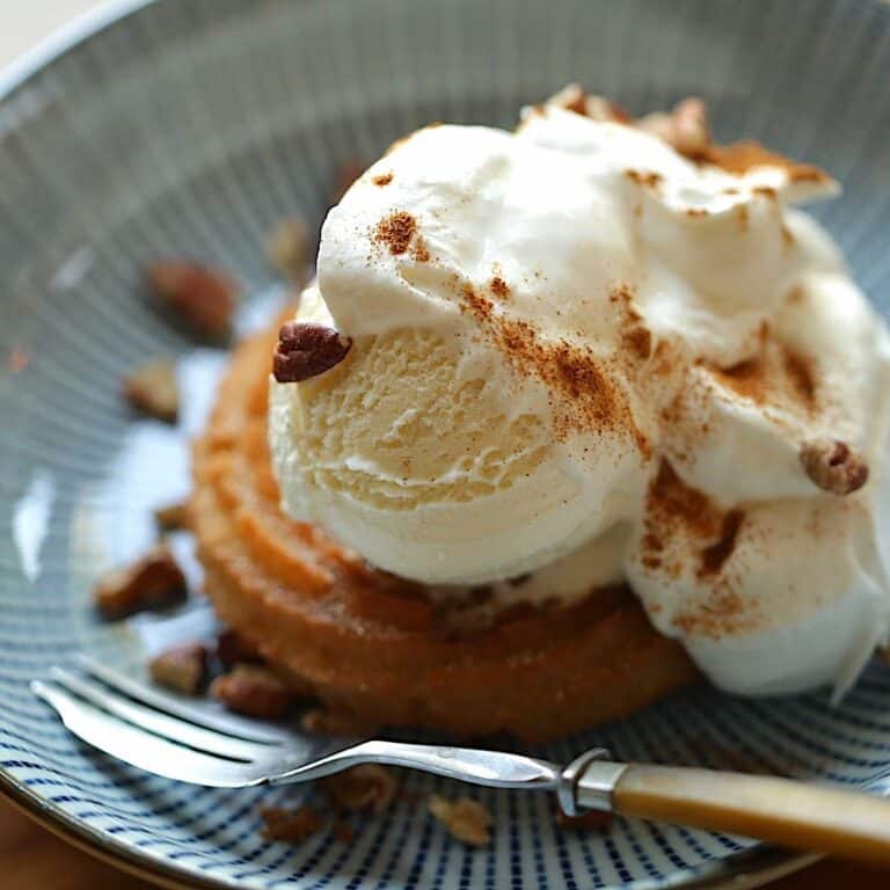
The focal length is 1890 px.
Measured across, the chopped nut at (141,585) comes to 0.7 cm.
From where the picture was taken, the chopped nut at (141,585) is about 28.8 cm away.
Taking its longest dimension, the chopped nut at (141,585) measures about 1.4 cm.
